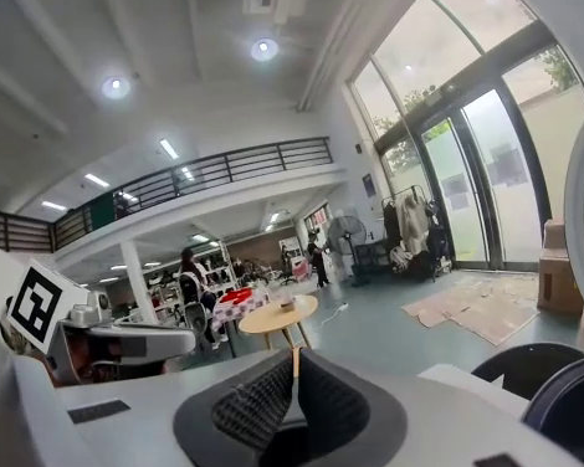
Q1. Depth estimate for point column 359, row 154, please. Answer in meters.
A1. 4.33

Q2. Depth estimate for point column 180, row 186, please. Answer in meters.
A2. 4.85

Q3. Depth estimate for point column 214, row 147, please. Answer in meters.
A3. 4.96

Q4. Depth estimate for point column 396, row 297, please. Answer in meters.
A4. 2.59

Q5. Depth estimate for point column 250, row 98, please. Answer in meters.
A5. 5.02

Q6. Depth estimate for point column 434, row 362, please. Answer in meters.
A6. 1.07

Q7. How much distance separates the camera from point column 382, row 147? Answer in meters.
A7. 3.90

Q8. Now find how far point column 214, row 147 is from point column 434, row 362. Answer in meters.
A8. 6.16

